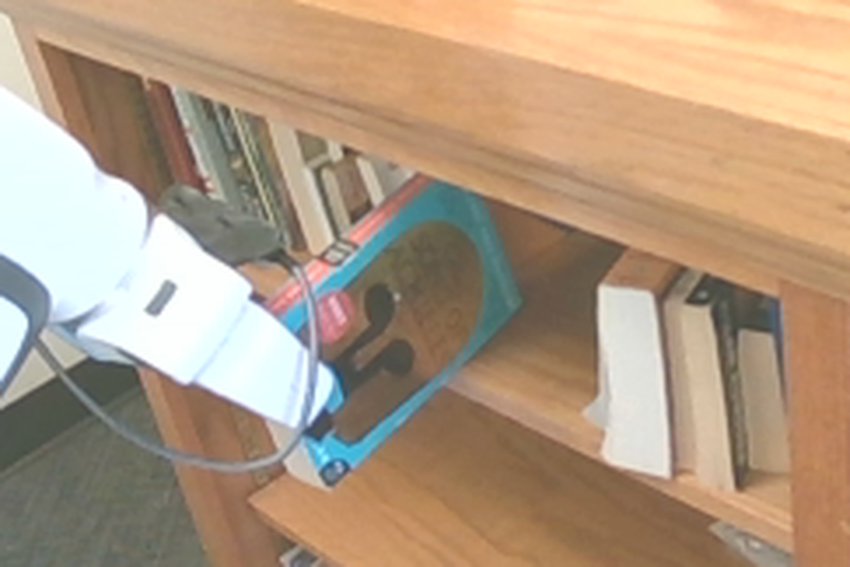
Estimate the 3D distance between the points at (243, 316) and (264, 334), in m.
0.014
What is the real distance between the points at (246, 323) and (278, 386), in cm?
3.9
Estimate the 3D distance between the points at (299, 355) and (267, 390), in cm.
2.5
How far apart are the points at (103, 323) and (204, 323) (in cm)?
5.7
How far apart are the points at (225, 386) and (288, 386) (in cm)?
3.6
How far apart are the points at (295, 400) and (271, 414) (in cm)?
1.6
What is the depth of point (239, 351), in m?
0.713
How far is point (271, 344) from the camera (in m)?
0.720
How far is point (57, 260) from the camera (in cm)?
67.4
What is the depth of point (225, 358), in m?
0.712
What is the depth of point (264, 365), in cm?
71.9
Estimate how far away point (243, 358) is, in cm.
71.4
